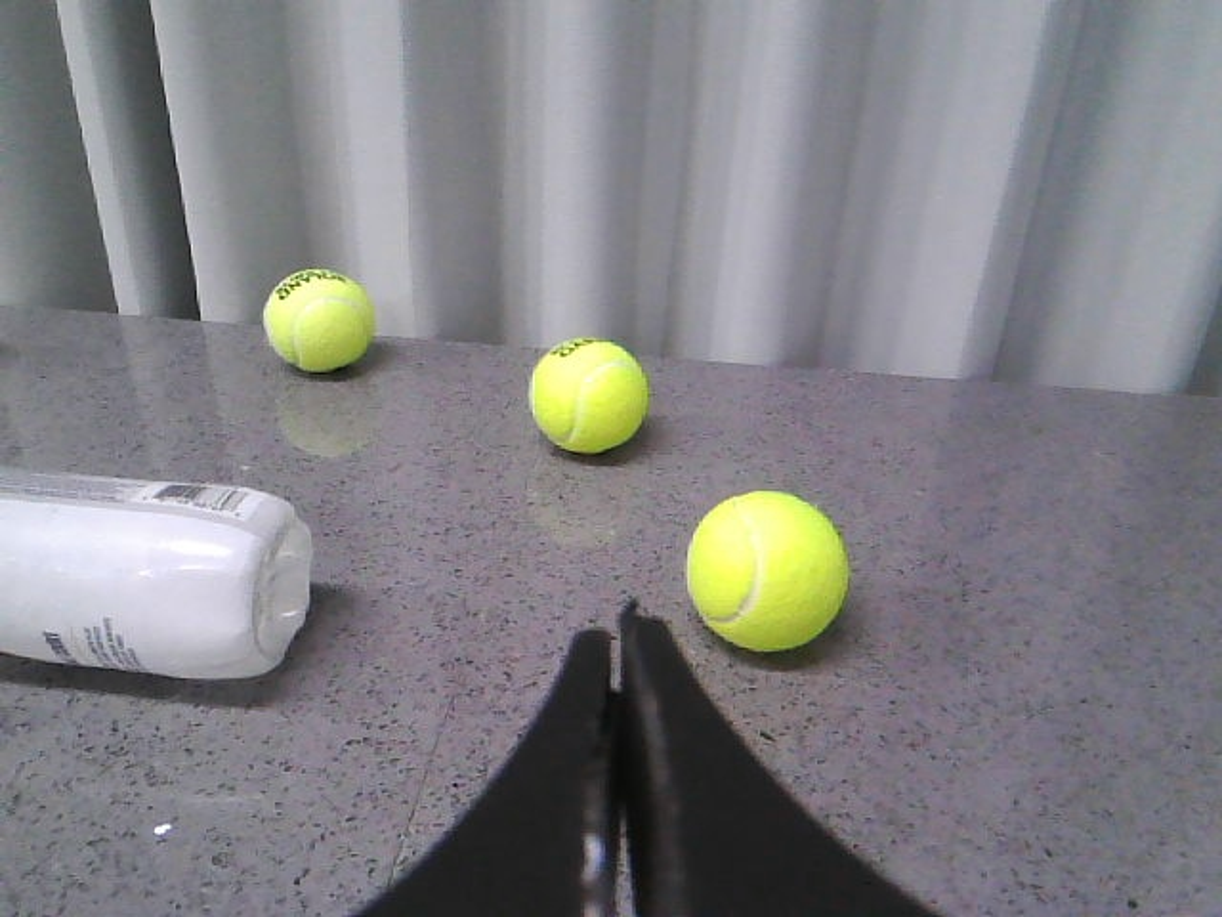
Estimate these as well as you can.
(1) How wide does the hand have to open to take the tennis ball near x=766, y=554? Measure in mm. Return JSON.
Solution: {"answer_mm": 65}
